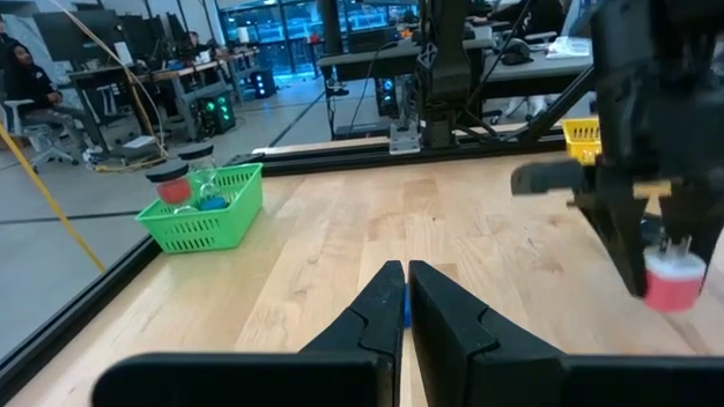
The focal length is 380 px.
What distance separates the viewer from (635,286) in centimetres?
25.1

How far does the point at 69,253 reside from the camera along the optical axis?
222.7 centimetres

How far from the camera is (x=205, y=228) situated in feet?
1.392

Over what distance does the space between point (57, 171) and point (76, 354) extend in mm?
4431

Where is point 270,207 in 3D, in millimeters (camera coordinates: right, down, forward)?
(-130, 6, 533)

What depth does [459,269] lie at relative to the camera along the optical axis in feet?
1.152

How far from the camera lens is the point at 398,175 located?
58.0 centimetres

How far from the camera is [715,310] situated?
0.877 feet

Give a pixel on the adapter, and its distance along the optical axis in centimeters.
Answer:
[673, 282], 23.6 centimeters

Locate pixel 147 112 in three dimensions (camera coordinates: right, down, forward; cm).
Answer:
(-212.9, -90.2, 373.3)

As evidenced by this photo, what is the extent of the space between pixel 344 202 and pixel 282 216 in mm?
85

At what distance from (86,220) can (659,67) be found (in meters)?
3.165

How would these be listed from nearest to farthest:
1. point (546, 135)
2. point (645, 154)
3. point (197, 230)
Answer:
point (645, 154) → point (197, 230) → point (546, 135)

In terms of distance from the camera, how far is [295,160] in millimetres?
686

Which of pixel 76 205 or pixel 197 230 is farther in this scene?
pixel 76 205

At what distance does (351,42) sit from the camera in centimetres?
109.6

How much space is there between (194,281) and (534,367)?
405mm

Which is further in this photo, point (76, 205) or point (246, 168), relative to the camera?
point (76, 205)
